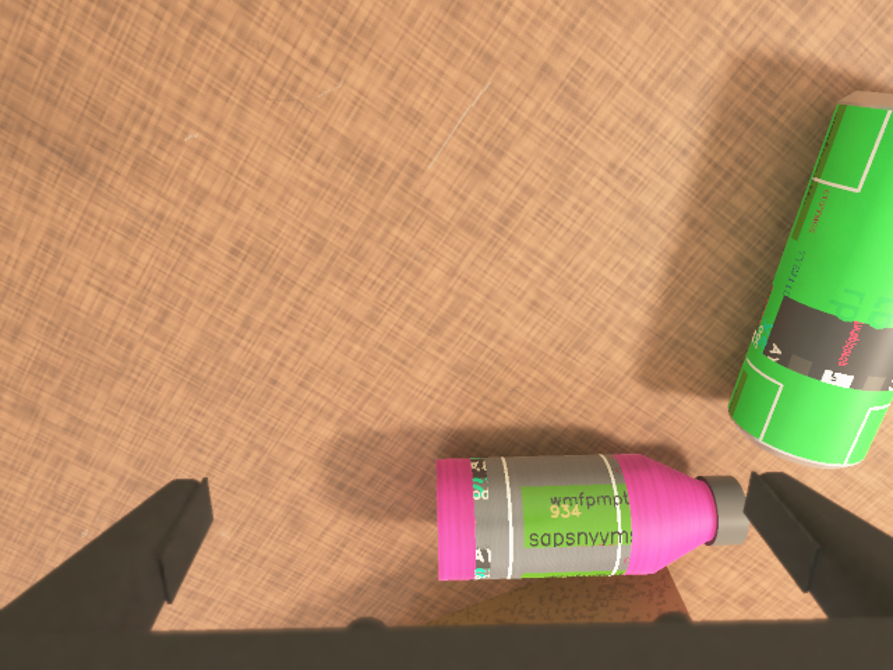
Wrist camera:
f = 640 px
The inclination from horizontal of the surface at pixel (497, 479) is 75°.
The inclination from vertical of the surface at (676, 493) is 27°.
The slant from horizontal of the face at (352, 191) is 0°.
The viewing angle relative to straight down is 23°.
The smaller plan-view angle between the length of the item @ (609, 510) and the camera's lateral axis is 1°.
